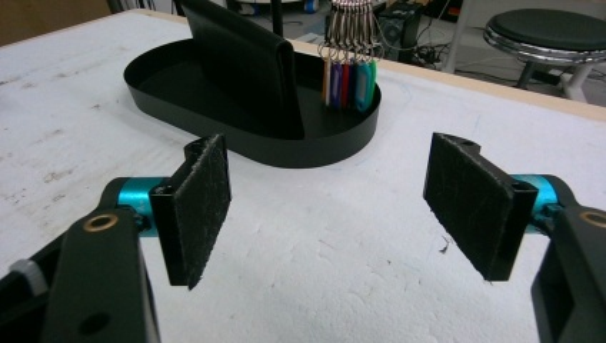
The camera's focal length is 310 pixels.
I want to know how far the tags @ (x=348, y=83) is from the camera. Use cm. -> ~30 centimeters
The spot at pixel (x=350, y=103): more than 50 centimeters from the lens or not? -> no
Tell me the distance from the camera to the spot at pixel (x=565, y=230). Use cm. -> ~7 centimeters
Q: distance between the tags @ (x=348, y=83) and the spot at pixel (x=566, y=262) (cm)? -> ~26 centimeters
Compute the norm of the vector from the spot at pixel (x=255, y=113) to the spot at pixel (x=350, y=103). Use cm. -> ~10 centimeters
